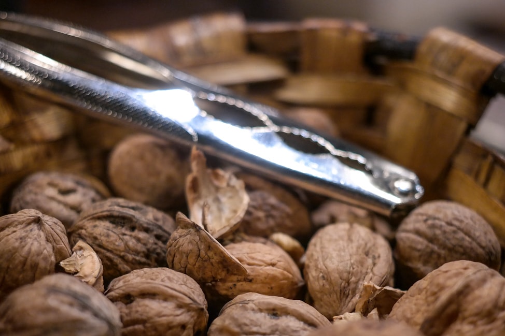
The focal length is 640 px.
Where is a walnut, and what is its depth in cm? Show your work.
Pixel: (124, 235)
Edges: (71, 227), (166, 242)
Apparent span = sqrt((166 - 71)**2 + (242 - 227)**2) = 96 px
Real span ~ 3.8 cm
Distance = focal length * real span / apparent span = 640 * 3.8 / 96 = 25.3 cm
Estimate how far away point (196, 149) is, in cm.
28.5
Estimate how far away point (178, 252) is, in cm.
24.6
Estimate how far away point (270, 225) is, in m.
0.285
